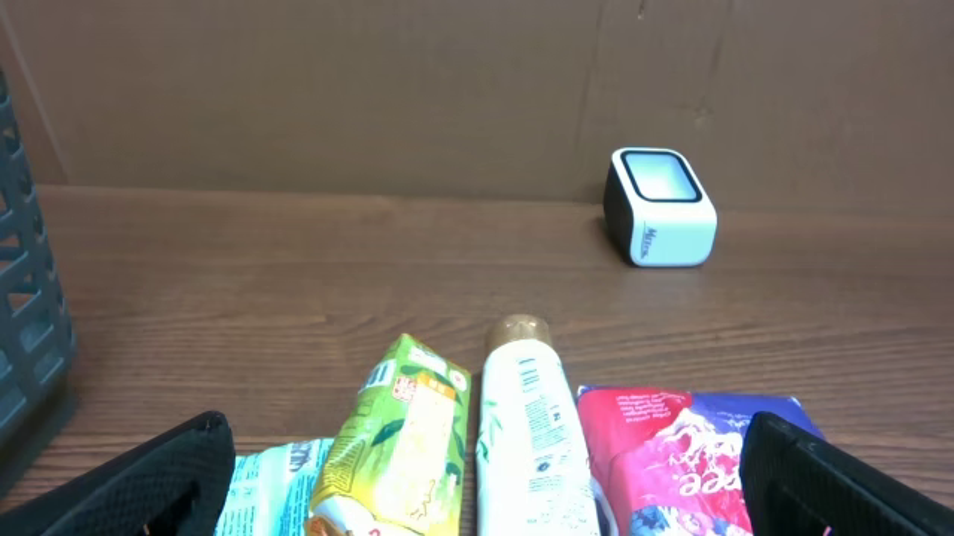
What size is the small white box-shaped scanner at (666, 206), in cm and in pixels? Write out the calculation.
Physical size: about 11.0 cm
Endpoints: (604, 206), (713, 206)
Size in pixels = 713 - 604 = 109 px
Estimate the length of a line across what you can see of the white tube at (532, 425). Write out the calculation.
Physical size: about 5.7 cm
Endpoints: (480, 425), (580, 425)
Size in pixels = 580 - 480 = 100 px
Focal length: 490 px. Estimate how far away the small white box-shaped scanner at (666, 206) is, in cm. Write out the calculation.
Distance = focal length * physical size / size in pixels = 490 * 11.0 / 109 = 49.4 cm
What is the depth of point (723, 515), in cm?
19.8
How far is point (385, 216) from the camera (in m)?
0.566
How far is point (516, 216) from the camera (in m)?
0.587
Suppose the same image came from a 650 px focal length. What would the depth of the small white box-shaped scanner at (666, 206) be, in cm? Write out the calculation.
Distance = focal length * physical size / size in pixels = 650 * 11.0 / 109 = 65.6 cm
